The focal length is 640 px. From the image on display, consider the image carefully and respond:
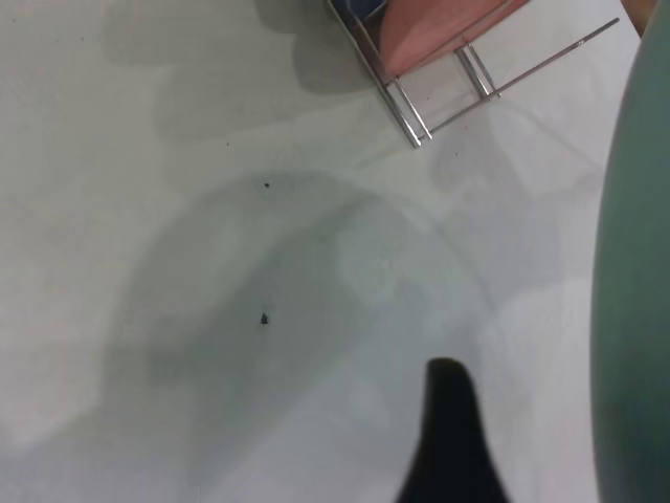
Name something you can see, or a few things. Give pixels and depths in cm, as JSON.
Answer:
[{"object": "pink plate", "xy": [429, 26], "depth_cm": 31.6}]

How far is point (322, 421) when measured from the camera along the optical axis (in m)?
0.30

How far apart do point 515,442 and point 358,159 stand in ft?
0.61

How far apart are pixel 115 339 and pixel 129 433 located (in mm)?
36

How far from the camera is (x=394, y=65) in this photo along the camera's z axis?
34.4 cm

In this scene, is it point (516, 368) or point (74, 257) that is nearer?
point (74, 257)

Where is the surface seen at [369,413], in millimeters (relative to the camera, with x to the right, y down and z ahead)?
(13, 76, 316)

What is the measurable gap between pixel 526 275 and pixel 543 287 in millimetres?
19

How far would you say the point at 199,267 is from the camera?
27.9 cm

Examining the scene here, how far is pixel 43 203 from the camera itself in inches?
9.71

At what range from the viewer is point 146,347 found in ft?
0.84

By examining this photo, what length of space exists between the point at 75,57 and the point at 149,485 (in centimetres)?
17.6

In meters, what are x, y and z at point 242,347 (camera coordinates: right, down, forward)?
(-0.044, 0.039, 0.282)

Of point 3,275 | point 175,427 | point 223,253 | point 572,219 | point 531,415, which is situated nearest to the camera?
point 3,275

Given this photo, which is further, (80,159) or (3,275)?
(80,159)

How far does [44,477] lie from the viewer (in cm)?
22.3

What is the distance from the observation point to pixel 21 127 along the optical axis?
0.817ft

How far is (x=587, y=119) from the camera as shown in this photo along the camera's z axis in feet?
1.71
